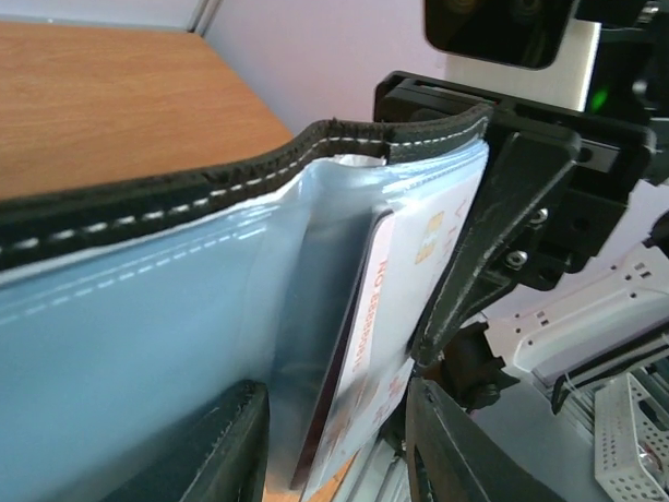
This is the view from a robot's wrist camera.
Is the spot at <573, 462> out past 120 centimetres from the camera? no
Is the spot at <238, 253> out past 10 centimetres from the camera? no
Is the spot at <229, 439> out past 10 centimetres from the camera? no
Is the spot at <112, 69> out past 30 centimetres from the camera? yes
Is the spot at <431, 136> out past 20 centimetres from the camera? no
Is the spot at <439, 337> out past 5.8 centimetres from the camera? yes
